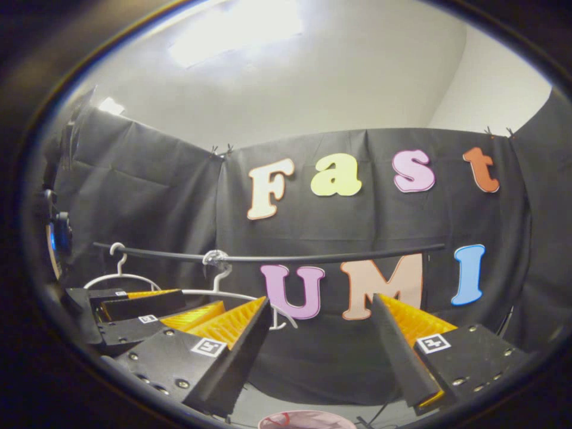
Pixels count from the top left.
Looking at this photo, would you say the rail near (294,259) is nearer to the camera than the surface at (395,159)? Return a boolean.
True

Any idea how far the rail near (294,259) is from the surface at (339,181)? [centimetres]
About 57.8 centimetres.

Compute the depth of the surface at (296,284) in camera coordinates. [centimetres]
About 75.4 centimetres.

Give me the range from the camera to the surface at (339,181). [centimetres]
About 81.9 centimetres.

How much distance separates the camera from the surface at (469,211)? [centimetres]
About 51.8 centimetres.

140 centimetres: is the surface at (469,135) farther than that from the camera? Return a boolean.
False

